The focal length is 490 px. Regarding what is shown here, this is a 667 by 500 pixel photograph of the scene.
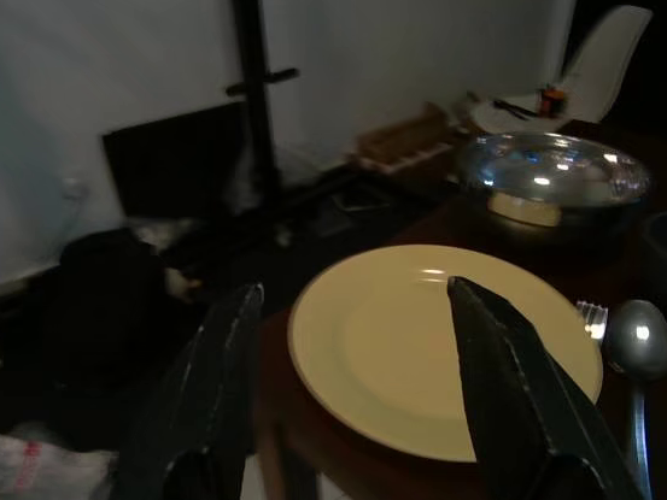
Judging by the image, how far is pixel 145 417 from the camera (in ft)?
0.245

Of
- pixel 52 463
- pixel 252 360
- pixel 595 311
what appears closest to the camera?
pixel 252 360

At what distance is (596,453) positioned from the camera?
7.0 cm

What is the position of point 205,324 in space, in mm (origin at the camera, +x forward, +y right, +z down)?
(90, -23, 14)

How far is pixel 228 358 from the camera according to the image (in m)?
0.081

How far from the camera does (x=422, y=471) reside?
0.312m

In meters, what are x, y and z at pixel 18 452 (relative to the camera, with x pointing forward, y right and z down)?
(0.978, -0.622, 0.401)

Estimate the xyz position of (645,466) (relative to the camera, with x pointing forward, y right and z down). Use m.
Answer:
(0.307, 0.186, 0.129)

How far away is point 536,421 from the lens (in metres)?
0.073

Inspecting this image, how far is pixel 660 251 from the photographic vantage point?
0.397m

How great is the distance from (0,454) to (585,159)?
1.132 meters

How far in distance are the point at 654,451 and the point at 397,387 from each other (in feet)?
0.523

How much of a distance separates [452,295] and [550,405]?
40 millimetres

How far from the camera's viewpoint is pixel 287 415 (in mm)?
350

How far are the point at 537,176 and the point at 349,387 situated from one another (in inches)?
13.14

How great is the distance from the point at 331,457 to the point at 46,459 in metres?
0.898

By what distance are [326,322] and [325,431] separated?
0.298ft

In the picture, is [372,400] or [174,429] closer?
[174,429]

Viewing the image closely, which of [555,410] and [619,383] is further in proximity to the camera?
[619,383]

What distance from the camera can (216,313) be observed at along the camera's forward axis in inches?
3.63

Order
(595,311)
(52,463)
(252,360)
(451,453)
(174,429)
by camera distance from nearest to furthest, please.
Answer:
(174,429), (252,360), (451,453), (595,311), (52,463)

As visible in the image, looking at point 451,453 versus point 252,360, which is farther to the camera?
point 451,453

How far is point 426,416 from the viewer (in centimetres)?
33.6
